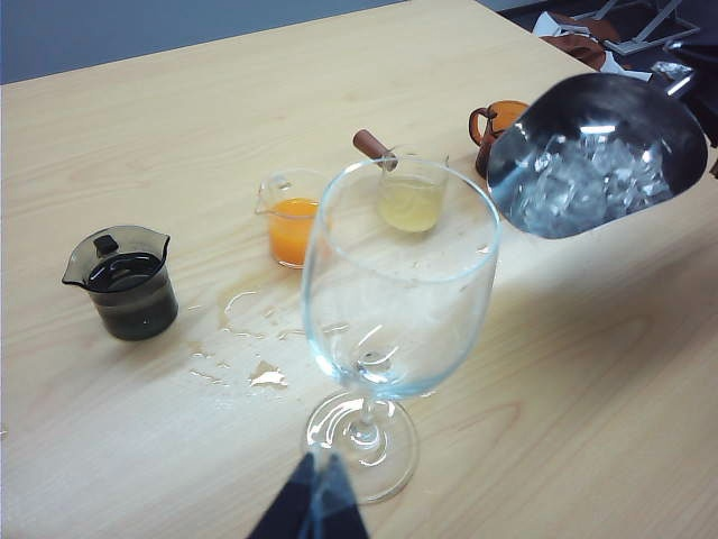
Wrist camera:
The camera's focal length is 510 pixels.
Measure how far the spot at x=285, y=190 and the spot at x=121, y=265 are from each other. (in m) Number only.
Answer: 0.136
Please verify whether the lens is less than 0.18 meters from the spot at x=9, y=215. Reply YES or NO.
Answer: NO
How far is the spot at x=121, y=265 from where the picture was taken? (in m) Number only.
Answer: 0.350
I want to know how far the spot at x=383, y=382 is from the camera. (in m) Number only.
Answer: 0.203
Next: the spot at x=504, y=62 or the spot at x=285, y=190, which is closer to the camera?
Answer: spot at x=285, y=190
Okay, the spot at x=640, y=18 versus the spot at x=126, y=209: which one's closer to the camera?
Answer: spot at x=126, y=209
